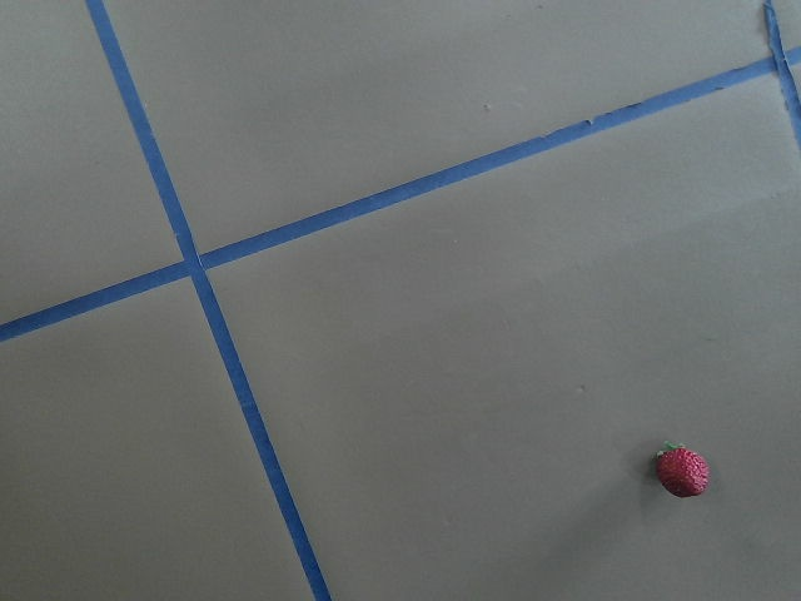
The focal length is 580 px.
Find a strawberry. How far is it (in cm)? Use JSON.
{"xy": [682, 471], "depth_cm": 36.2}
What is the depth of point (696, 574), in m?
0.392
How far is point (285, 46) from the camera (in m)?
0.359
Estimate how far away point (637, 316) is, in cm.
38.0
